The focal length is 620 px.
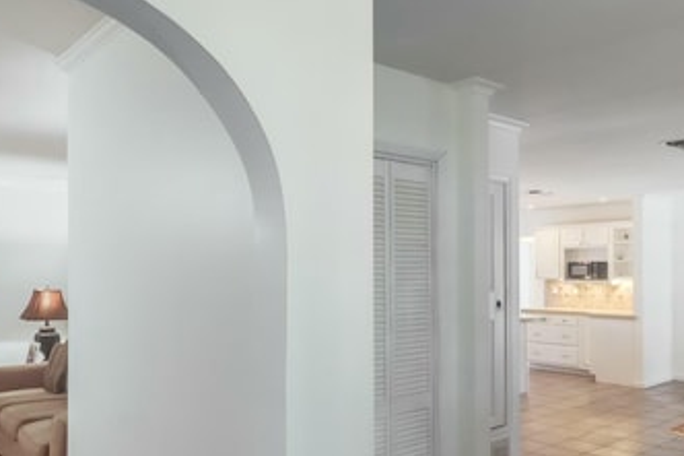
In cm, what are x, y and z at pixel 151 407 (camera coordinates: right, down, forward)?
(-66, 63, 212)

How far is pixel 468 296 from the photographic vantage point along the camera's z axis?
3.21 metres

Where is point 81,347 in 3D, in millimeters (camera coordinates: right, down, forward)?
(-1112, 522, 2670)

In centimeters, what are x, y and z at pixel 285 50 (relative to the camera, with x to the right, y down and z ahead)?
(-12, -38, 144)

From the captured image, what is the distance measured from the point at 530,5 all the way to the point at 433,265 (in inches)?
51.7

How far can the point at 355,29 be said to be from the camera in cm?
160

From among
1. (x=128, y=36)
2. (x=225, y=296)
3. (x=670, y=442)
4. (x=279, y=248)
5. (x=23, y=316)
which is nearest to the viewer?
(x=279, y=248)

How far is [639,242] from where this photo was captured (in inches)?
306

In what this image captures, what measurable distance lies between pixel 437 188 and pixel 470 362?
0.91 metres

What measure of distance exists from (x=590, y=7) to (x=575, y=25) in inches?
6.9

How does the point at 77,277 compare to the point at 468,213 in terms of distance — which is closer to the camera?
the point at 77,277

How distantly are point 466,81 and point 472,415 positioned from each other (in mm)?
1703

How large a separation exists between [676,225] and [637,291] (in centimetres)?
119

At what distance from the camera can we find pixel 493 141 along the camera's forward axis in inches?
149

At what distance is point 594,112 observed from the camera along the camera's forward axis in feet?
12.3

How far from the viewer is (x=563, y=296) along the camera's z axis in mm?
9380

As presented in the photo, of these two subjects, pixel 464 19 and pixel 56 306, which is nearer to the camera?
pixel 464 19

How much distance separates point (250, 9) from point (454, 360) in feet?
7.40

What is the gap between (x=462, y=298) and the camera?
10.6 feet

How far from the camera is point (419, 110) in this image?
125 inches

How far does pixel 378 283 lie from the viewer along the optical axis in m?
2.92

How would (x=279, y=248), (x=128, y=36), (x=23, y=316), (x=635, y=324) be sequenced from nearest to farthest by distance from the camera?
(x=279, y=248) → (x=128, y=36) → (x=23, y=316) → (x=635, y=324)

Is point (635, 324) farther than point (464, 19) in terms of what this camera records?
Yes
